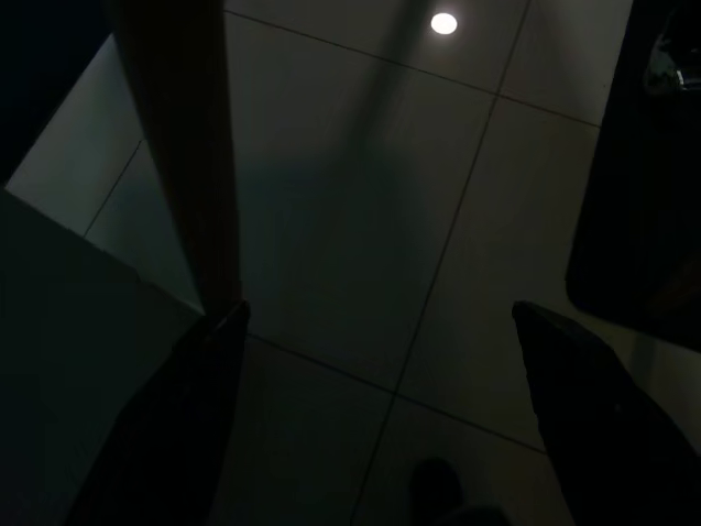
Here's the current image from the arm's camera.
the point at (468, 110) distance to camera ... 829 mm
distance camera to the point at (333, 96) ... 836 mm
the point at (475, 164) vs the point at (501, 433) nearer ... the point at (501, 433)
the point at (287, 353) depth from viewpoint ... 684 mm
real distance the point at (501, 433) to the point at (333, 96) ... 652 mm
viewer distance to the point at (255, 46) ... 860 mm
